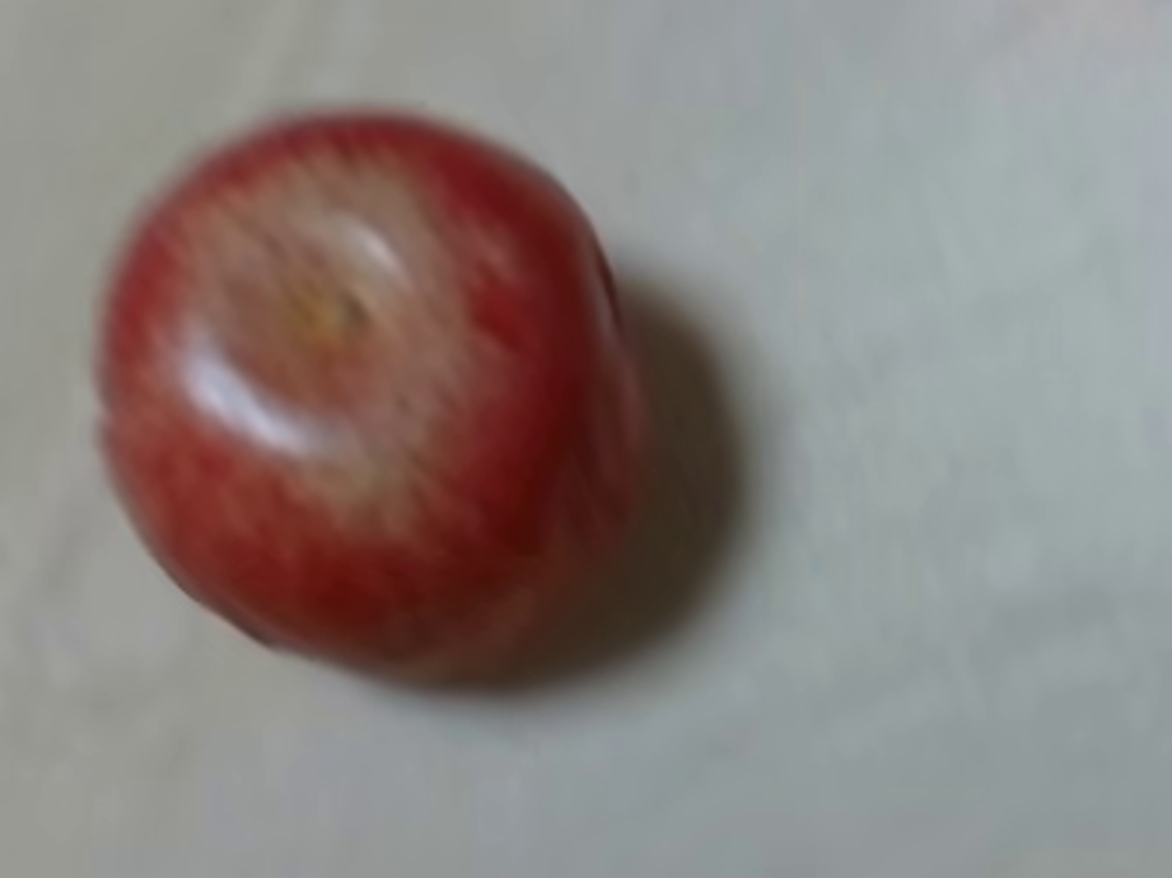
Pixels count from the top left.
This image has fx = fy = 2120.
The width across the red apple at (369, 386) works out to 2.7 inches.
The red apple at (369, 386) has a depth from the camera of 10.3 inches.
